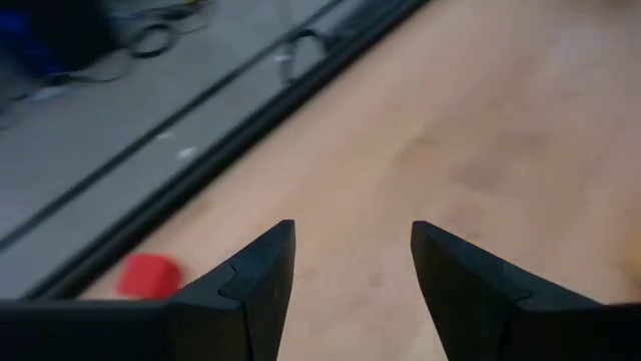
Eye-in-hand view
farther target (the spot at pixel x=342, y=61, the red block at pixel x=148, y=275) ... spot at pixel x=342, y=61
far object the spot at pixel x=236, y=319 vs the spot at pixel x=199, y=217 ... spot at pixel x=199, y=217
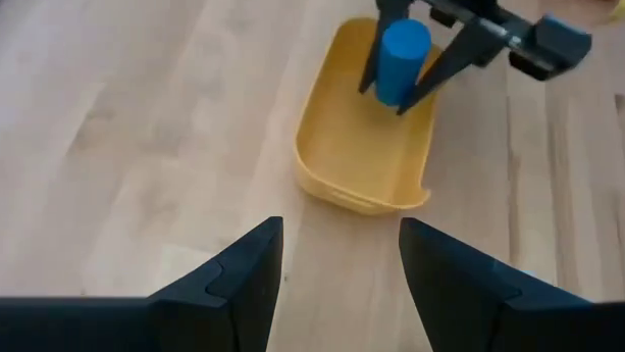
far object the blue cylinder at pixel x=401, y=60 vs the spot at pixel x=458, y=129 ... spot at pixel x=458, y=129
